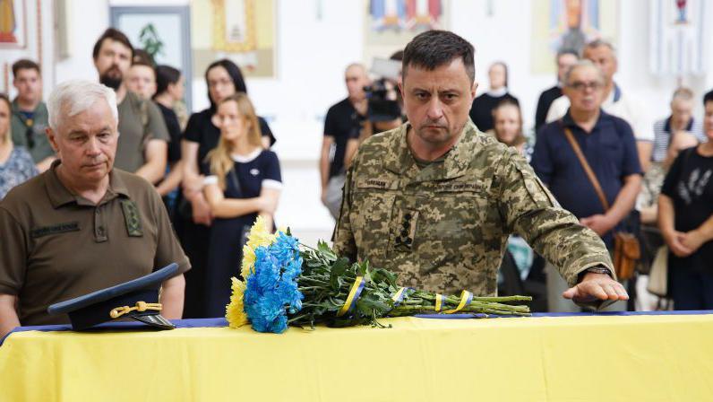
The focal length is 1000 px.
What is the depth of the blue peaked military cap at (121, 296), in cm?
239.5
